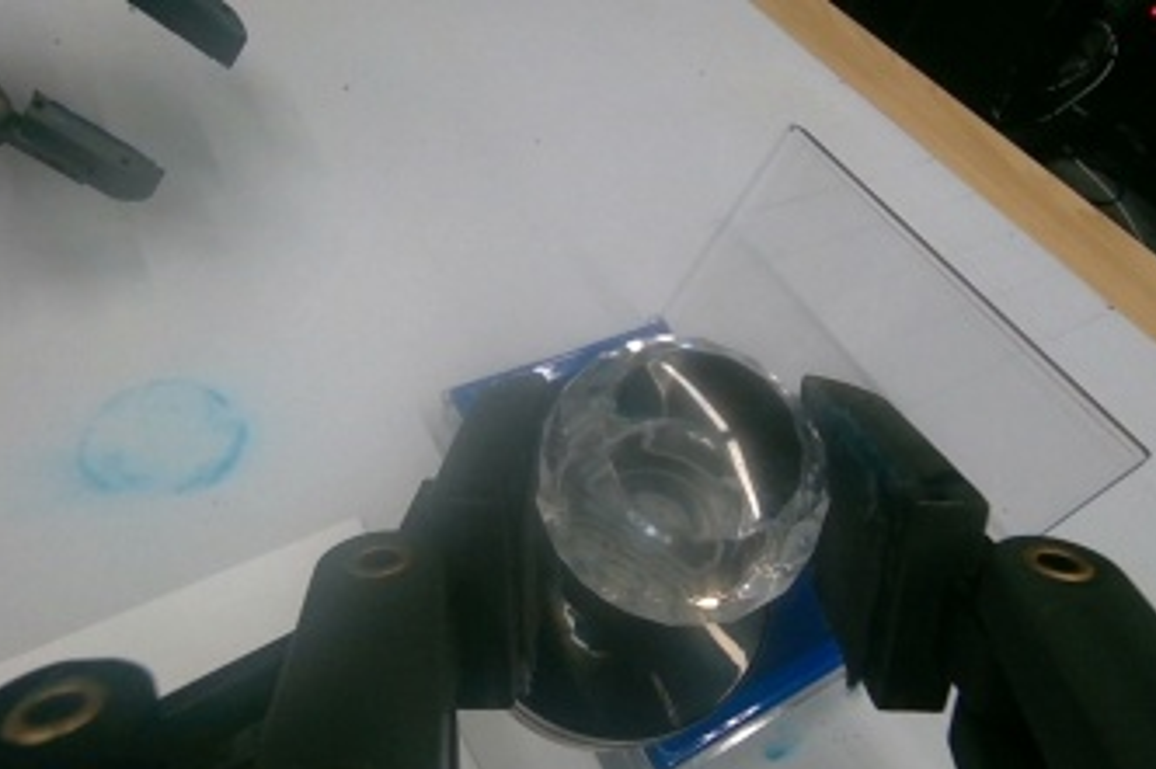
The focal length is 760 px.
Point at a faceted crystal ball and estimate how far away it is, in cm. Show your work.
Location: (680, 495)
Endpoints: (552, 418), (814, 549)
Span in pixels = sqrt((814 - 552)**2 + (549 - 418)**2) = 293 px
True span ~ 3.5 cm
Distance = focal length * true span / span in pixels = 760 * 3.5 / 293 = 9.1 cm
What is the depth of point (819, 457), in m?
0.092
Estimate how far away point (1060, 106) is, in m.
1.662
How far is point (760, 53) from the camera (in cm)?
44.9
